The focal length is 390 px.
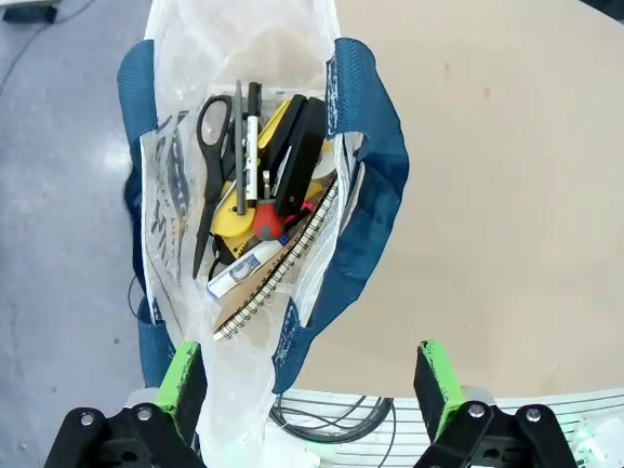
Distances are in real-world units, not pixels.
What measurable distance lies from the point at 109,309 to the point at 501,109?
1598 millimetres

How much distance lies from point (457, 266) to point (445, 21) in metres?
0.310

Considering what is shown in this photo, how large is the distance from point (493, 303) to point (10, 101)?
2026 millimetres

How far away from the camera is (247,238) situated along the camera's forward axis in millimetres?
432

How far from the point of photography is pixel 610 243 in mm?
468

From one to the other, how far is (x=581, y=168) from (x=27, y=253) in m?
1.989

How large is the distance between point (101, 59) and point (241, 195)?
1.398m

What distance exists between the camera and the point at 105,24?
1.315 meters

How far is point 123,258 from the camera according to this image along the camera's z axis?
145.2 cm

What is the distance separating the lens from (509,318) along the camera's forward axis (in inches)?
19.09

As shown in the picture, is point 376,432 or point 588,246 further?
point 376,432

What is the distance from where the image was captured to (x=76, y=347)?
153.5 cm

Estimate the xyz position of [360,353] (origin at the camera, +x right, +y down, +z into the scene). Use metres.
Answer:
(0.063, 0.155, 0.485)

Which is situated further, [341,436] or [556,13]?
[341,436]

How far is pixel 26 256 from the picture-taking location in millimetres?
1481

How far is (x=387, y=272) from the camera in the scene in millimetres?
465

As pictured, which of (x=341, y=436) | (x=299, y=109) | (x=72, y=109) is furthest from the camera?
(x=72, y=109)

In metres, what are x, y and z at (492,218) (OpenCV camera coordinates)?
(0.229, -0.020, 0.459)

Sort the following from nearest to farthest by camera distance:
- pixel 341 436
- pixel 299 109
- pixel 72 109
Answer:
pixel 299 109, pixel 341 436, pixel 72 109

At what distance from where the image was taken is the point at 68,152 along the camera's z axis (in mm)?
1399

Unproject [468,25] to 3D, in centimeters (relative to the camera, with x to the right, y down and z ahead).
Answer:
(19.4, -26.3, 41.4)

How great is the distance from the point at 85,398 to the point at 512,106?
2.027m

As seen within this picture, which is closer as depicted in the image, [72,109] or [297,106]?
[297,106]
